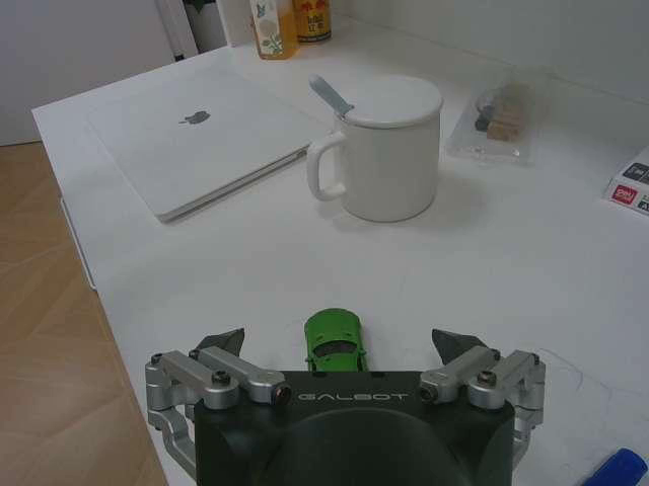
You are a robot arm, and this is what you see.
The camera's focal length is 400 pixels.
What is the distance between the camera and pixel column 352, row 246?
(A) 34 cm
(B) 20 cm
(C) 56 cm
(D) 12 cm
A
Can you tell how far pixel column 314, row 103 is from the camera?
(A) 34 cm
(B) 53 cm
B
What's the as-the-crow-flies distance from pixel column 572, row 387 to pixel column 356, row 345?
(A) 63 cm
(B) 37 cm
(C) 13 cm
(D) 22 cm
C
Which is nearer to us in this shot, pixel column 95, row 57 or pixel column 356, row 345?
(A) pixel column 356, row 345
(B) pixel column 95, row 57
A
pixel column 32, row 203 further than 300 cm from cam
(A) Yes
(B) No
B
